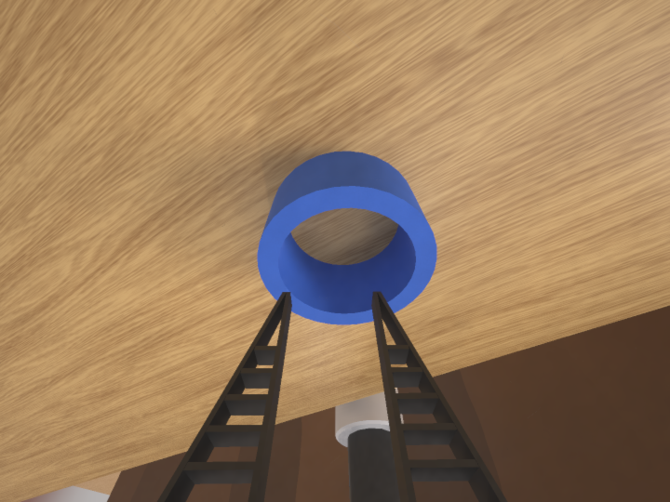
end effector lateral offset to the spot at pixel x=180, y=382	17cm left
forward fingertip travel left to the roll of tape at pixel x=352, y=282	6cm
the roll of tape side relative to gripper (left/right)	right
